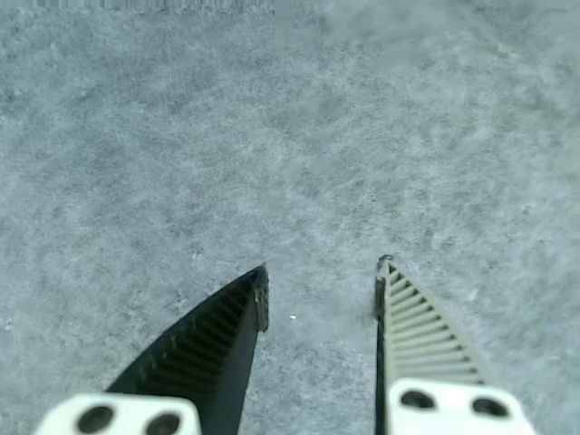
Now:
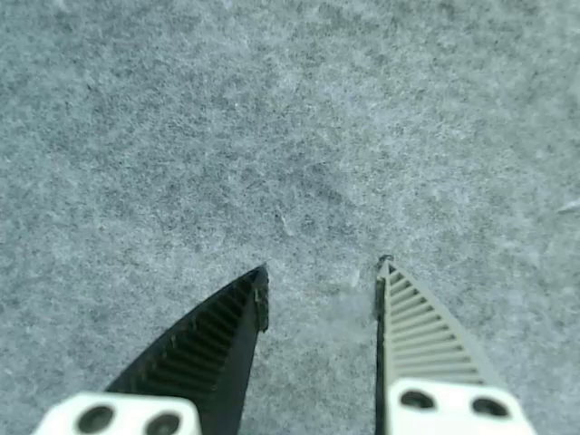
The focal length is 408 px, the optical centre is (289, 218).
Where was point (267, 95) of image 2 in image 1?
[460, 140]
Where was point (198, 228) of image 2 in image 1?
[364, 221]
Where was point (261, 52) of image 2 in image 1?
[470, 106]
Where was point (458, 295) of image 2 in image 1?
[530, 324]
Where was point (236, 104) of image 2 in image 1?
[433, 139]
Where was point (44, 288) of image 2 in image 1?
[221, 228]
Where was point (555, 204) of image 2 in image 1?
out of view
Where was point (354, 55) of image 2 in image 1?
[537, 133]
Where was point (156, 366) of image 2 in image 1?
on the gripper
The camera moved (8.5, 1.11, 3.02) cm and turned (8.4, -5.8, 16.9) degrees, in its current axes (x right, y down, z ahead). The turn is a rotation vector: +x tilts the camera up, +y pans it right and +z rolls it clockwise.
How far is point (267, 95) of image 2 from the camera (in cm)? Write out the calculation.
Same point in image 1: (460, 140)
Lens distortion: small
With the camera's turn undone = (460, 140) rotated by (-8.4, 5.8, -16.9) degrees = (482, 145)
Shift in x = 482 − 267 = 215 px
Pixels from centre = 482 − 289 = 193 px
Depth = (focal length × move right − pixels from centre × move ahead) ÷ shift = (408 × 8.5 − 193 × 3.02) ÷ 215 = (3468 − 582.86) ÷ 215 = 2885.14 ÷ 215 = 13.4 cm
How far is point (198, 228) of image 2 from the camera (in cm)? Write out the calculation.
Same point in image 1: (364, 221)
Lens distortion: small
With the camera's turn undone = (364, 221) rotated by (-8.4, 5.8, -16.9) degrees = (414, 252)
Shift in x = 414 − 198 = 216 px
Pixels from centre = 414 − 289 = 125 px
Depth = (focal length × move right − pixels from centre × move ahead) ÷ shift = (408 × 8.5 − 125 × 3.02) ÷ 216 = (3468 − 377.5) ÷ 216 = 3090.5 ÷ 216 = 14.3 cm
